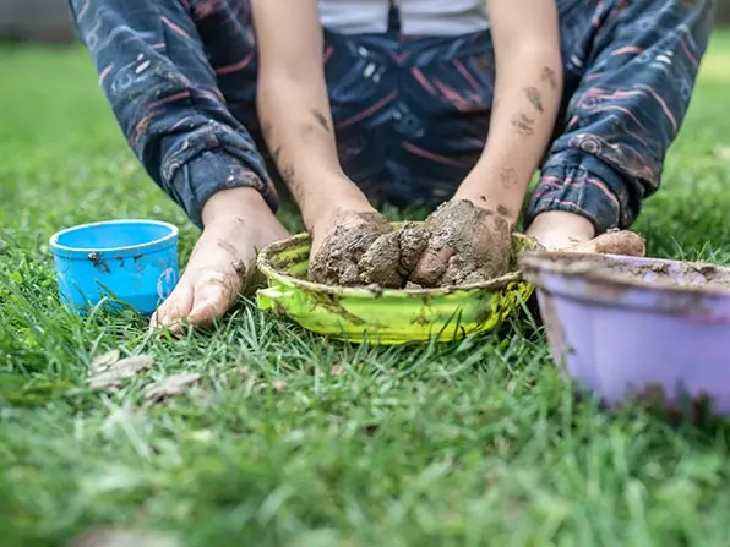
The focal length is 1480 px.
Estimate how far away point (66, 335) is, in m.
0.994
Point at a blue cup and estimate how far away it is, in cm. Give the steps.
Pixel: (116, 264)
Edges: (55, 269), (176, 260)
Size in pixels = √((176 - 55)² + (269 - 260)²) = 121 px
Real size ≈ 8.8 cm
Distance from the camera = focal length · real size / size in pixels = 1480 · 8.8 / 121 = 107.6 cm
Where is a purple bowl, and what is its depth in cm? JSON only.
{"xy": [668, 328], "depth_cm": 84.1}
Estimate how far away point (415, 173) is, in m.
1.338
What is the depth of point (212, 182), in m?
1.134
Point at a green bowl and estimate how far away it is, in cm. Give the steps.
Pixel: (385, 305)
Edges: (257, 293), (517, 307)
Size in pixels = √((517 - 257)² + (307 - 293)²) = 260 px
Real size ≈ 17.2 cm
Distance from the camera = focal length · real size / size in pixels = 1480 · 17.2 / 260 = 97.9 cm
